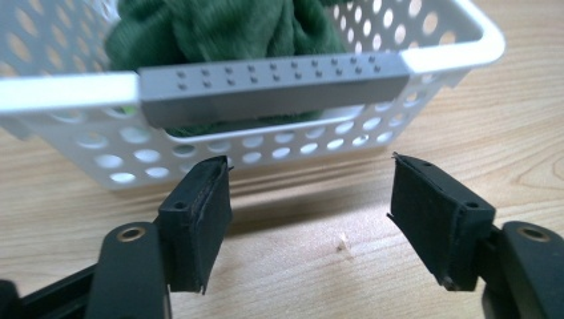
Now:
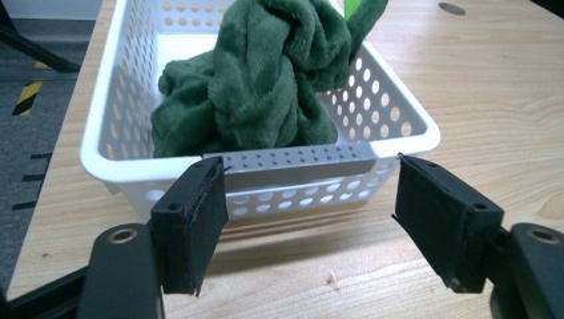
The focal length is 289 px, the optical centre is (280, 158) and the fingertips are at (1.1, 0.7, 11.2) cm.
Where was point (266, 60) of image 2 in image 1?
out of view
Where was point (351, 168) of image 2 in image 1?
[372, 90]
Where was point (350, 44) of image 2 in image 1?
out of view
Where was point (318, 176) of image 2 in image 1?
[323, 103]
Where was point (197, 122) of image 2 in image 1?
[154, 42]
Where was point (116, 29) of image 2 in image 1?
out of view
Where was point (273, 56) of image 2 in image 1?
out of view
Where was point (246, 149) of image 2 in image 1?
[210, 61]
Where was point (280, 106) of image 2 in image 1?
[265, 6]
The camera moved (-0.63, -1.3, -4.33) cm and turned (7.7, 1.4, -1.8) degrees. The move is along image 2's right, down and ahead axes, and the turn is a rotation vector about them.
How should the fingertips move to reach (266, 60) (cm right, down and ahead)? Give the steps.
Match in image 1: out of view, so can't triangulate
Depth by eye ~ 15.3 cm
Right of the camera = (x - centre x) * depth / focal length = (266 - 280) * 15.3 / 289 = -0.7 cm
Down from the camera = (y - centre y) * depth / focal length = (60 - 158) * 15.3 / 289 = -5.2 cm
From the fingertips = (right, down, depth) - fingertips = (-0.7, -5.2, 15.3) - (1.1, 0.7, 11.2) = (-1.8, -5.9, 4.1) cm
Between the fingers? no
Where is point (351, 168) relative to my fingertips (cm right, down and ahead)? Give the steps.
Match in image 1: (372, 90)
Lens distortion: small
Without the rotation = (372, 90) rotated by (-7.7, -1.4, 1.8) degrees = (364, 133)
Disparity in y = 133 - 168 = -35 px
Pixels from centre = 133 - 158 = -25 px
Depth = (focal length * move down - pixels from centre * move ahead) / disparity = (289 * (-1.3) - (-25) * (-4.33)) / (-35) = (-375.7 - 108.25) / (-35) = -483.95 / (-35) = 13.8 cm
Right of the camera = (x - centre x) * depth / focal length = (351 - 280) * 13.8 / 289 = 3.4 cm
Down from the camera = (y - centre y) * depth / focal length = (168 - 158) * 13.8 / 289 = 0.5 cm
From the fingertips = (right, down, depth) - fingertips = (3.4, 0.5, 13.8) - (1.1, 0.7, 11.2) = (2.3, -0.2, 2.6) cm
Between the fingers? no
